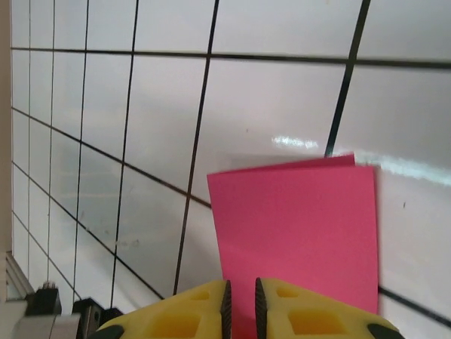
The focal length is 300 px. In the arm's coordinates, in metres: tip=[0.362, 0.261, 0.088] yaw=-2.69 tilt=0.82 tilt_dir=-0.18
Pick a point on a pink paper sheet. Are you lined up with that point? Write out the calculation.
Pink paper sheet: pixel (295, 224)
Where the gripper would land if lowered vertically: (340, 248)
Gap right in the picture ≈ -0.025 m
Gap up in the picture ≈ 0.010 m
Picture right, in the arm's axes = (cos(yaw), sin(yaw)) = (cos(-2.69), sin(-2.69)) = (-0.900, -0.436)
Picture up, in the arm's axes = (-sin(yaw), cos(yaw)) = (0.436, -0.900)
Move = gap right × picture right + gap up × picture up = -0.025 × (-0.900, -0.436) + 0.010 × (0.436, -0.900) = (0.027, 0.002) m
Goal = tip + move = (0.362, 0.261) + (0.027, 0.002) = (0.389, 0.263) m
Distance to move = √(0.027² + 0.002²) = 0.027 m
Lined up (within 0.02 m)? 0.027 ≥ 0.02, so no
